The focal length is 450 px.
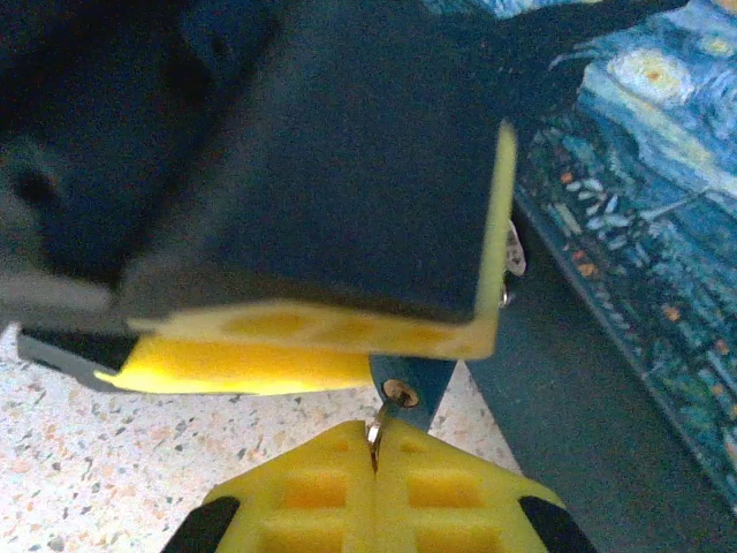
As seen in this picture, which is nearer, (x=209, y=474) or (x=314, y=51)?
(x=314, y=51)

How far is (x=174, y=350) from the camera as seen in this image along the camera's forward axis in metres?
0.079

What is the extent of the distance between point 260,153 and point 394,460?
5.6 centimetres

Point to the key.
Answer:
(375, 429)

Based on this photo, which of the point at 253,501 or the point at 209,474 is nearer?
the point at 253,501

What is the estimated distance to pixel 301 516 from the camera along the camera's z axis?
60 mm

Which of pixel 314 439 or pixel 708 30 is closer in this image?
pixel 314 439

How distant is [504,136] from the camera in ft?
0.225

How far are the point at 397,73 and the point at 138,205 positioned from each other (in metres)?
0.035

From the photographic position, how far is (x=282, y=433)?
141mm

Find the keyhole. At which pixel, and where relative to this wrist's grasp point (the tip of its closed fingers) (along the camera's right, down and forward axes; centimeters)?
(400, 394), offset (0.5, -1.1, 0.2)

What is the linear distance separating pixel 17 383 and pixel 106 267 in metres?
0.145

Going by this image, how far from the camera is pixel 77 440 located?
0.135 meters

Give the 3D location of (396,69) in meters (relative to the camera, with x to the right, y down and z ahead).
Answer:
(0.003, -0.026, 0.056)

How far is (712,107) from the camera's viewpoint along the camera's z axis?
118 millimetres

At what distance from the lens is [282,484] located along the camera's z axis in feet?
0.230

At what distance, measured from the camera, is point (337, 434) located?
84 millimetres

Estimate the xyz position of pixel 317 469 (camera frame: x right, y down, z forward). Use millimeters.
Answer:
(-9, 30, 73)

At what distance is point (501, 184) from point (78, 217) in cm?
5.2
